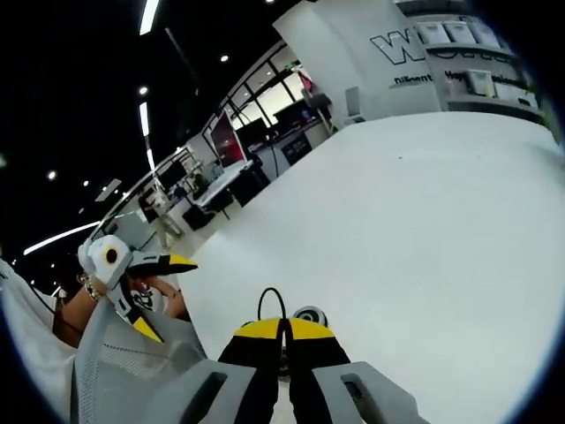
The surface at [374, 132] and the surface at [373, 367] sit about 83.3 centimetres from each other.
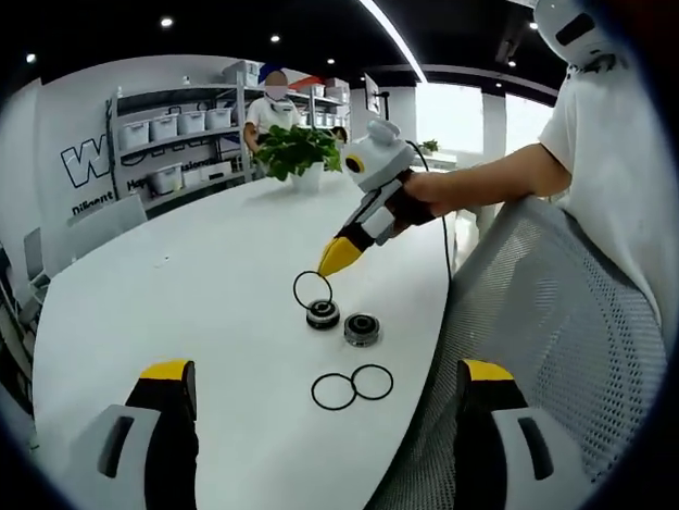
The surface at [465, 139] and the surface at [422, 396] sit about 578.1 centimetres from each other.
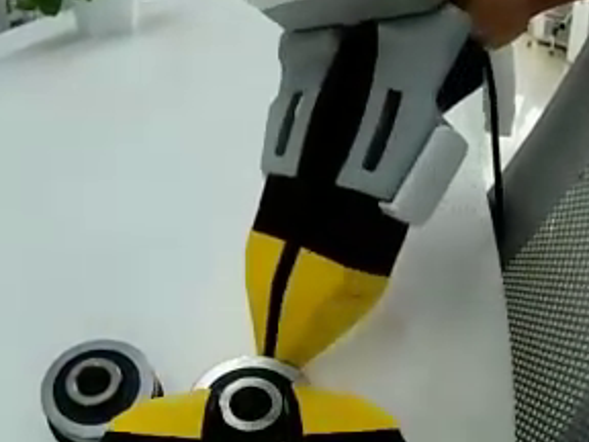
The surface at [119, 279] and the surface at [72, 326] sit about 3.5 centimetres from each other.
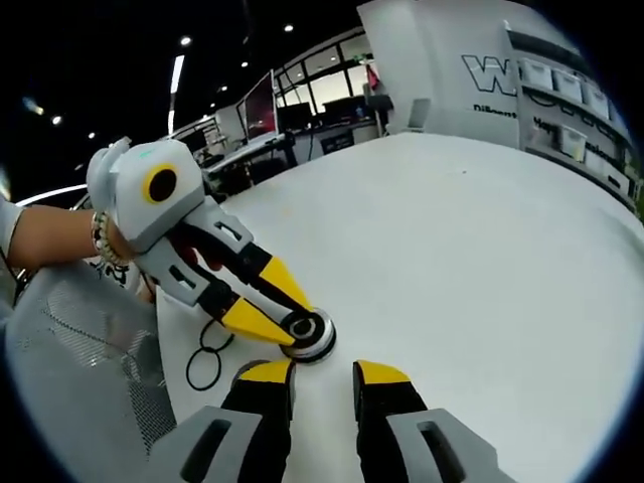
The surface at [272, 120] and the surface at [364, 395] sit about 71.5 centimetres from each other.
